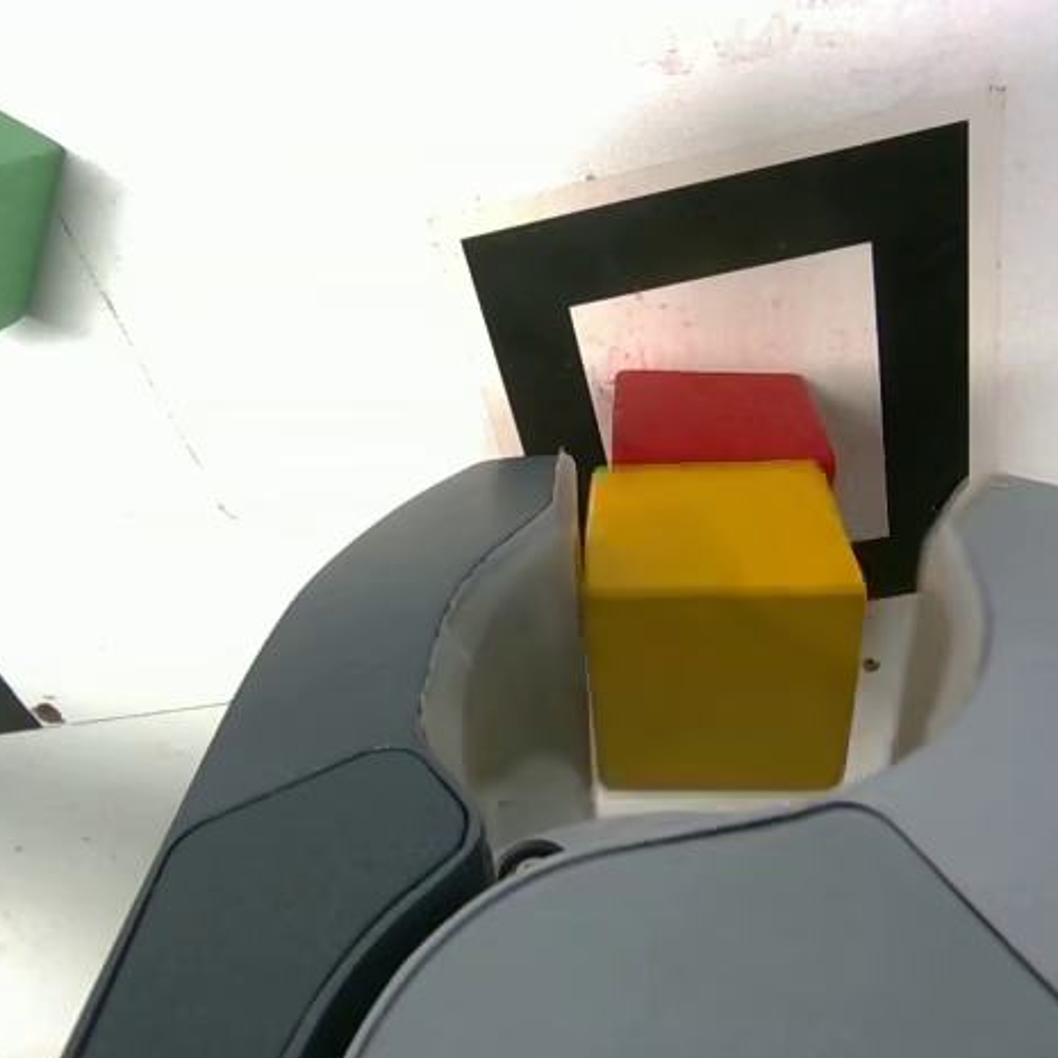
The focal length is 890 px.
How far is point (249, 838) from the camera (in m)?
0.069
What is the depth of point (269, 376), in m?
0.199
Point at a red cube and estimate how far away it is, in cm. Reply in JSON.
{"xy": [670, 415], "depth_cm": 17.3}
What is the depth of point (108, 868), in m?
0.306
